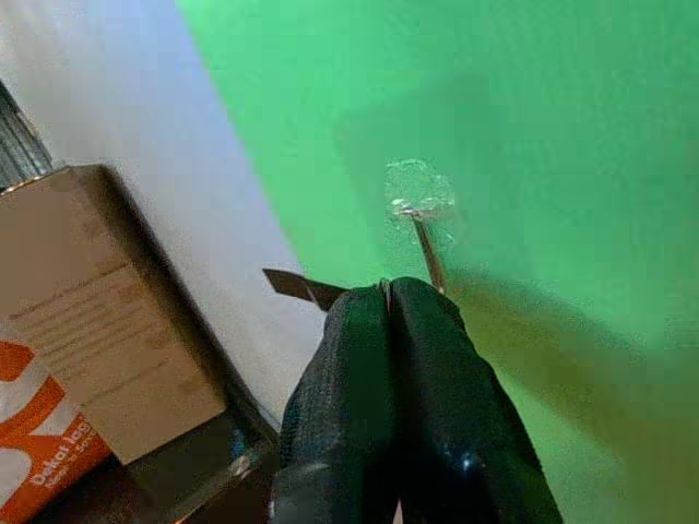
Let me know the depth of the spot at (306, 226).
About 0.176 m
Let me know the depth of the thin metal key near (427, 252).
About 0.112 m
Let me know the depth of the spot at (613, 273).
About 0.073 m
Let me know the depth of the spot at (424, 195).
About 0.102 m
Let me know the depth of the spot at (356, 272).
About 0.155 m
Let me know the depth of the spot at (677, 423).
About 0.077 m
